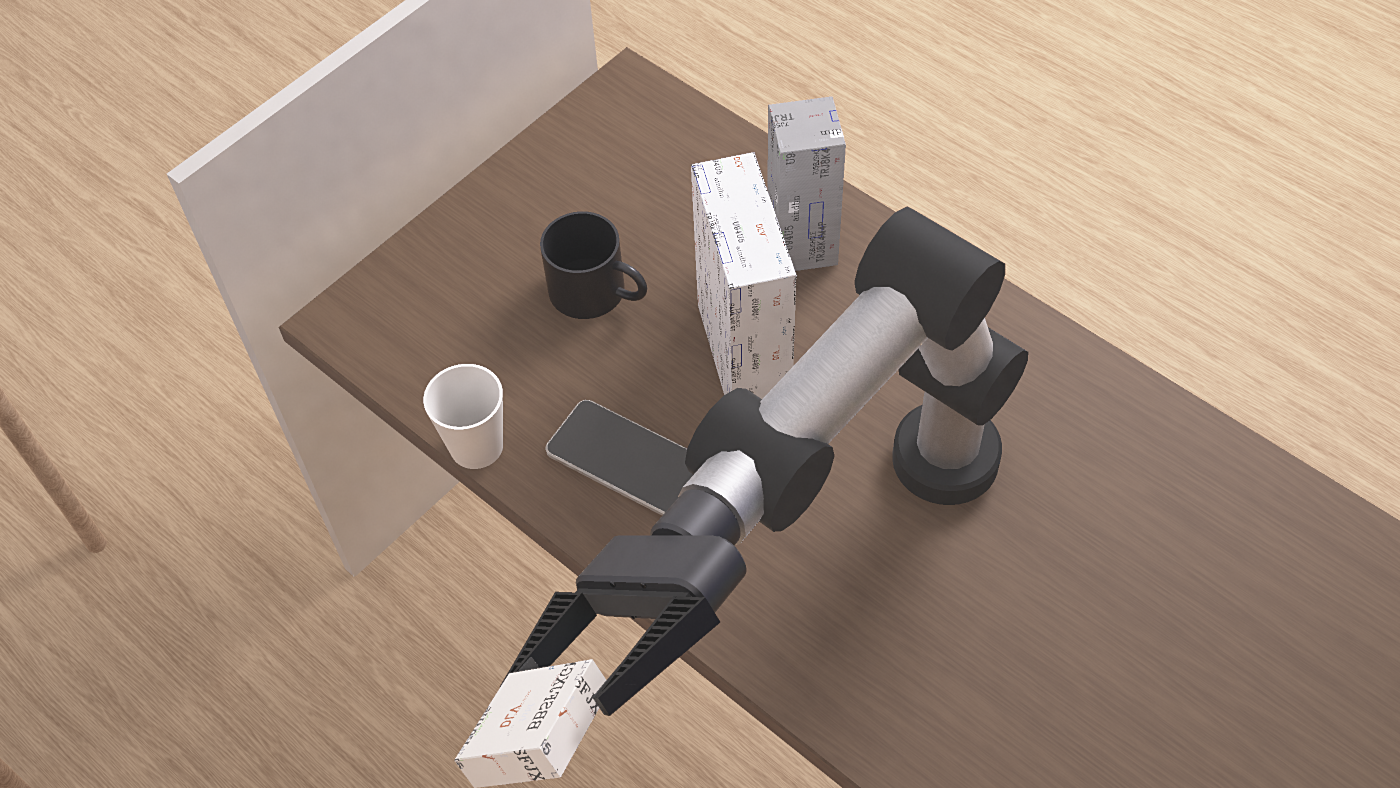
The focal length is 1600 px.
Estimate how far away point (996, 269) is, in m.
1.240
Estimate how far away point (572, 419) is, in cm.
164.6
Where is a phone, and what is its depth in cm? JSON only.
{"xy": [621, 455], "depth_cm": 162.0}
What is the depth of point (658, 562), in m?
1.169
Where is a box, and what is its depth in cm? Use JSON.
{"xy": [742, 275], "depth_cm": 146.8}
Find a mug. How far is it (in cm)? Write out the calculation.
Pixel: (586, 251)
Endpoints: (565, 214), (607, 312)
Apparent size = √((607 - 565)² + (312 - 214)²) = 107 px
True size ≈ 11.4 cm
Distance from the camera = focal length × true size / apparent size = 1600 × 11.4 / 107 = 170.5 cm
